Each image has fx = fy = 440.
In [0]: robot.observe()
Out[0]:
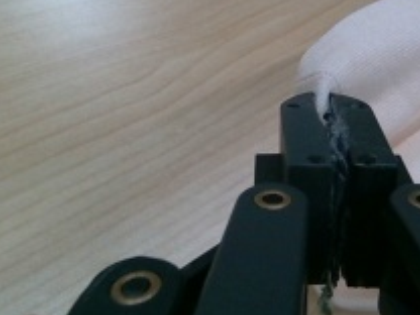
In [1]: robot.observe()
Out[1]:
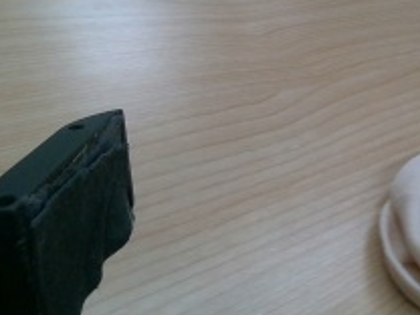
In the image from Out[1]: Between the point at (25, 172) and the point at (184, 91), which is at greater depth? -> Of the point at (25, 172) and the point at (184, 91), the one farther from the camera is the point at (184, 91).
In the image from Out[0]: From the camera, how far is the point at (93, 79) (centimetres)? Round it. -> The camera sees the point at (93, 79) at a depth of 19 cm.
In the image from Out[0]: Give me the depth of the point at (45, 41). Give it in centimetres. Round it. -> The estimated depth of the point at (45, 41) from the camera is 20 cm.
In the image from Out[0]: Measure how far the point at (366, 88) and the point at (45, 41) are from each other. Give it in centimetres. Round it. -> A straight line from the point at (366, 88) to the point at (45, 41) would be 15 cm long.
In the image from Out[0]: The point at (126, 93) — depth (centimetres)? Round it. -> The camera depth at the point at (126, 93) is 19 cm.
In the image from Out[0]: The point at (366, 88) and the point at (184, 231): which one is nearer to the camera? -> Of the two, the point at (366, 88) and the point at (184, 231), the one nearest the camera is the point at (366, 88).
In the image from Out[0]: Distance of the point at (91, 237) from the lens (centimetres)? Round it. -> The point at (91, 237) is at a depth of 16 cm.
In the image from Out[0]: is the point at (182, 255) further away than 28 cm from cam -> no
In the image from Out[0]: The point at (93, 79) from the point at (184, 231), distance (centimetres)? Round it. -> In the real scene, the point at (93, 79) and the point at (184, 231) are separated by 8 cm, point to point.
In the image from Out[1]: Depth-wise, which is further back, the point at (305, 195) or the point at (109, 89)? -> As for the point at (305, 195) and the point at (109, 89), the farther away is the point at (109, 89).
